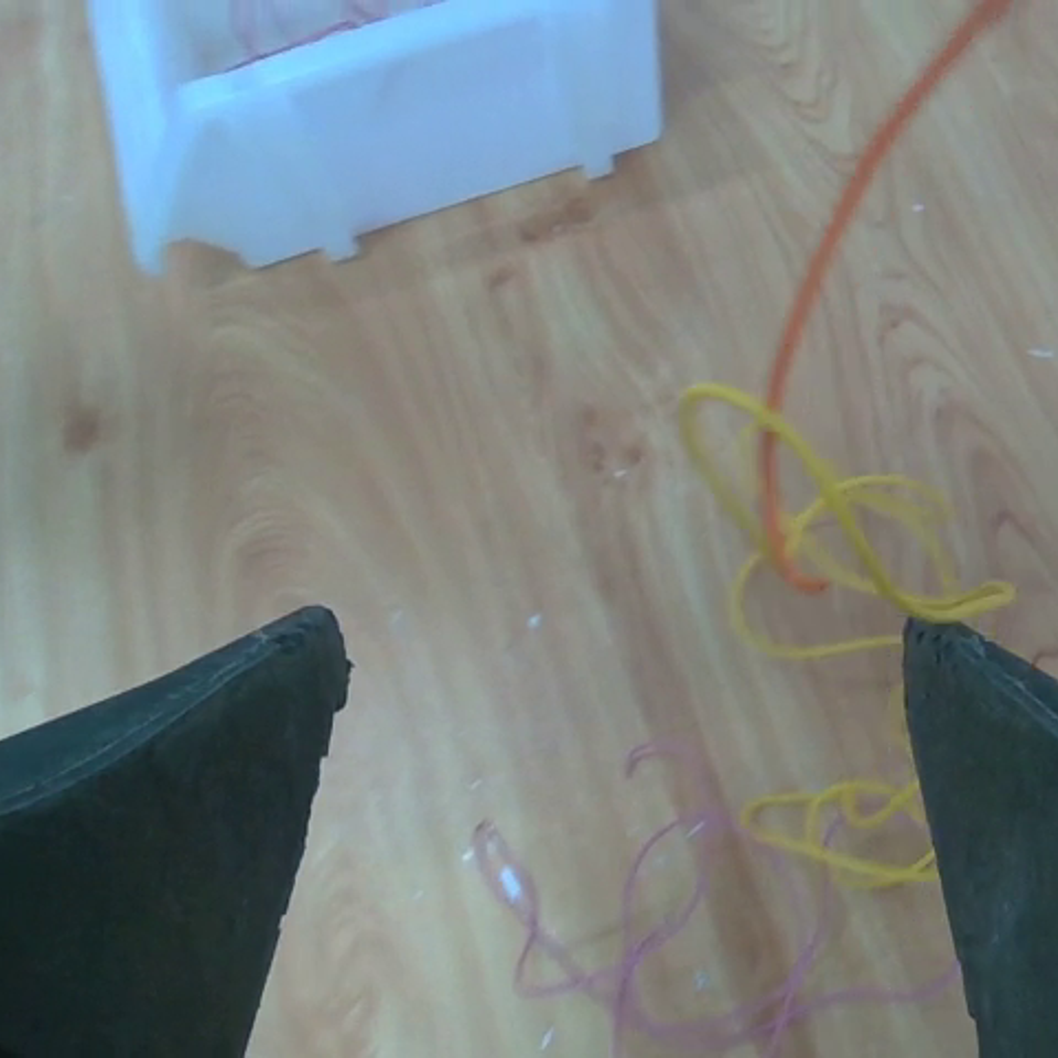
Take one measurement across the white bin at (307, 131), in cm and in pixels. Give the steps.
Real size ~ 16.9 cm
Edges: (113, 136), (655, 136)
Size in pixels = 655 - 113 = 542 px
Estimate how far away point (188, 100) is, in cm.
24.3
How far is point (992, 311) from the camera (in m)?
0.297
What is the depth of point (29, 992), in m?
0.076
